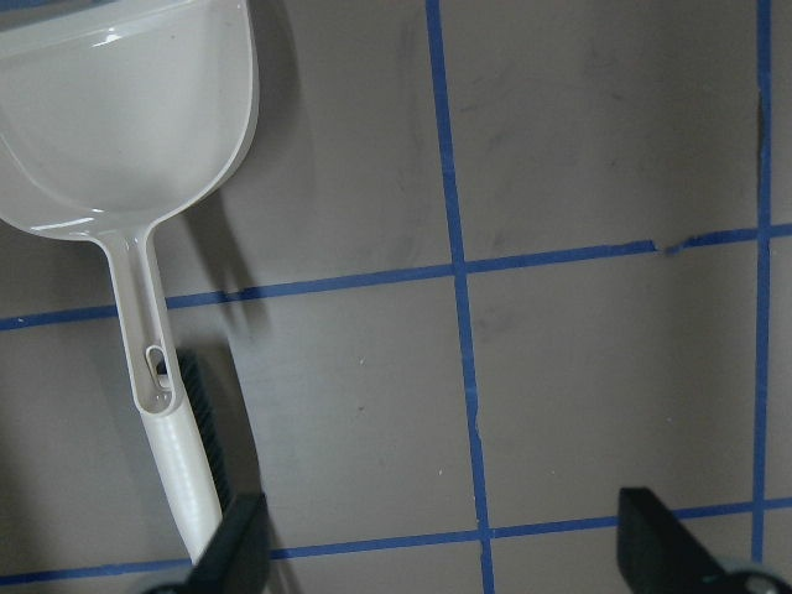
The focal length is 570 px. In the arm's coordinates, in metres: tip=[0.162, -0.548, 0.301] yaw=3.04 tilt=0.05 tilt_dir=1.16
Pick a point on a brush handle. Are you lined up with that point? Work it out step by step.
Brush handle: at (161, 395)
Where the gripper would land: (422, 313)
Gap right in the image ~ -0.176 m
Gap up in the image ~ -0.037 m
Image right, in the arm's axes = (cos(yaw), sin(yaw)) = (cos(3.04), sin(3.04)) = (-0.995, 0.101)
Image up, in the arm's axes = (-sin(yaw), cos(yaw)) = (-0.101, -0.995)
Move = gap right * image right + gap up * image up = -0.176 * (-0.995, 0.101) + (-0.037) * (-0.101, -0.995) = (0.179, 0.019) m
Target = tip + move = (0.162, -0.548) + (0.179, 0.019) = (0.341, -0.529) m
Length of the move = sqrt(0.179**2 + 0.019**2) = 0.180 m
Lined up (within 0.02 m)? 0.180 >= 0.02, so no
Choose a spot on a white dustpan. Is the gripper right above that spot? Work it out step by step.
White dustpan: at (130, 95)
Where the gripper would land: (422, 313)
Gap right in the image ~ -0.214 m
Gap up in the image ~ 0.171 m
Image right, in the arm's axes = (cos(yaw), sin(yaw)) = (cos(3.04), sin(3.04)) = (-0.995, 0.101)
Image up, in the arm's axes = (-sin(yaw), cos(yaw)) = (-0.101, -0.995)
Move = gap right * image right + gap up * image up = -0.214 * (-0.995, 0.101) + 0.171 * (-0.101, -0.995) = (0.196, -0.192) m
Target = tip + move = (0.162, -0.548) + (0.196, -0.192) = (0.358, -0.740) m
Length of the move = sqrt(0.196**2 + (-0.192)**2) = 0.274 m
Lined up (within 0.02 m)? 0.274 >= 0.02, so no
